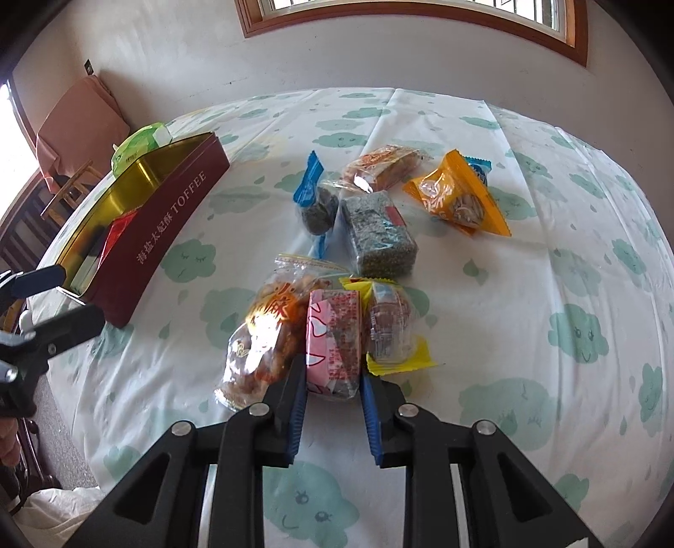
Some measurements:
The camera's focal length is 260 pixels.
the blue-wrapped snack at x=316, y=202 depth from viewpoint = 13.6 cm
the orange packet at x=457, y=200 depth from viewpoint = 15.0 cm
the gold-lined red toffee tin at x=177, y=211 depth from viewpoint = 21.5 cm
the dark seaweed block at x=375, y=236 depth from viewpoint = 14.5 cm
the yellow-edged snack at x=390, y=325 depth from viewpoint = 11.3 cm
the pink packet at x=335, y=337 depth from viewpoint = 10.8 cm
